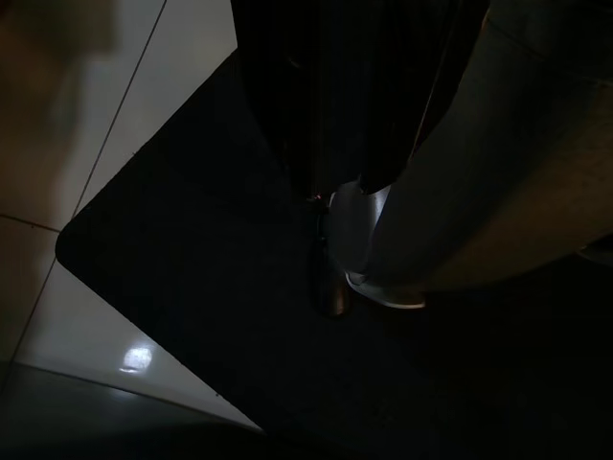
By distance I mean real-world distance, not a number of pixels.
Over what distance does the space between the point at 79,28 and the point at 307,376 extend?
0.85 meters

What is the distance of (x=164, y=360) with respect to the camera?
614 millimetres

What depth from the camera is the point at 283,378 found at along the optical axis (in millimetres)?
582

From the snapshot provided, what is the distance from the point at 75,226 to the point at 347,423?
0.52m

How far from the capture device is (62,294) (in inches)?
24.04

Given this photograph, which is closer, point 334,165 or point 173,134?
point 334,165

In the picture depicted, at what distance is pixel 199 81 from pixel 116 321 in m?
0.47

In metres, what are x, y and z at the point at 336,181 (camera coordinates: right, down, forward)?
(0.007, -0.013, 0.089)

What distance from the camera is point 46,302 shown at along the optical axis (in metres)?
0.61

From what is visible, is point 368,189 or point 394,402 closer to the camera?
point 368,189

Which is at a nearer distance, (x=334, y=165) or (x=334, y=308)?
(x=334, y=165)

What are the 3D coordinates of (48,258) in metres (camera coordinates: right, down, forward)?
(-0.431, 0.036, 0.628)

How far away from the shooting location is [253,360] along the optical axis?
58.3 cm

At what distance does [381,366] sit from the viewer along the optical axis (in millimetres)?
605

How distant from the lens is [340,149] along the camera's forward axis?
3.15 inches

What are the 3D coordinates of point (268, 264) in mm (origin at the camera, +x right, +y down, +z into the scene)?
(-62, 46, 613)

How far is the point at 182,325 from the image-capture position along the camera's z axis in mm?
583

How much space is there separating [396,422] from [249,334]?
265 millimetres

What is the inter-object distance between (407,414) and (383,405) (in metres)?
0.04

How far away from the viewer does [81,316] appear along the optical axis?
60.8 centimetres

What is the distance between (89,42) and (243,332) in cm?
69.3
